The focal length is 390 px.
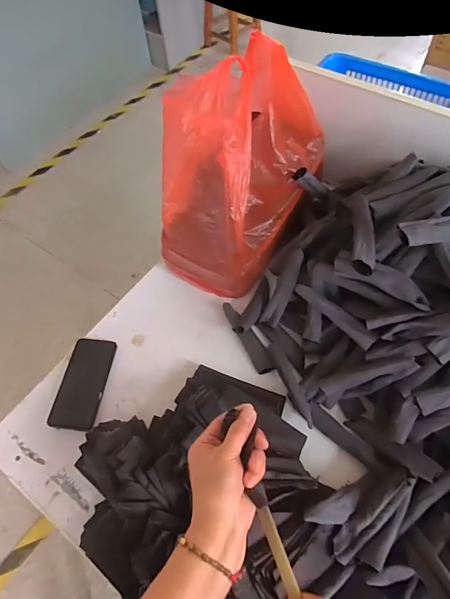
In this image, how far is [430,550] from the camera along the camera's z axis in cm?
50.5

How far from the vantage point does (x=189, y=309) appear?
2.538 ft

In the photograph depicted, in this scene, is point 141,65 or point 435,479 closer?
point 435,479

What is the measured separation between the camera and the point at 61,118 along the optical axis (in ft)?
7.392

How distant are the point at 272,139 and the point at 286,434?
0.512 meters

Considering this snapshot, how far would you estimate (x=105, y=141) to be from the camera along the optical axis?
7.967ft

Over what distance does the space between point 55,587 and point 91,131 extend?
2.287m

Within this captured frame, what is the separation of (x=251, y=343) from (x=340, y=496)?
0.281m

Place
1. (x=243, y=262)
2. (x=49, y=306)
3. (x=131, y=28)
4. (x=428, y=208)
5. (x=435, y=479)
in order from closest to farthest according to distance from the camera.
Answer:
(x=435, y=479) → (x=428, y=208) → (x=243, y=262) → (x=49, y=306) → (x=131, y=28)

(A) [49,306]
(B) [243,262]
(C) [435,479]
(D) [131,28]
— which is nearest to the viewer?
(C) [435,479]

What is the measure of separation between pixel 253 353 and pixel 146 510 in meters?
0.305

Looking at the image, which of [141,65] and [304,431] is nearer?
[304,431]

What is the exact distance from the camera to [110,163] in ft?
8.118

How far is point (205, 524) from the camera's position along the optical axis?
1.209 feet

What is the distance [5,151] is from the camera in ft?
7.248

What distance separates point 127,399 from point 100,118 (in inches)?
89.68

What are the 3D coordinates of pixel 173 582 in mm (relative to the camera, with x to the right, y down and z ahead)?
(-44, 245, 338)

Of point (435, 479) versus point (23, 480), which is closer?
point (435, 479)

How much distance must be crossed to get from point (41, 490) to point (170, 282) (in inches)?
16.63

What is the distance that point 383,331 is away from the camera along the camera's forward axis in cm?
60.5

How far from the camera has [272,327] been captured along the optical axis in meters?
0.733

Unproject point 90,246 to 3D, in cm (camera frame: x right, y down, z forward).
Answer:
(-86.8, -34.5, 252.8)

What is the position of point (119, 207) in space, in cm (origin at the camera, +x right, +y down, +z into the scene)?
(-69.3, -60.3, 255.9)
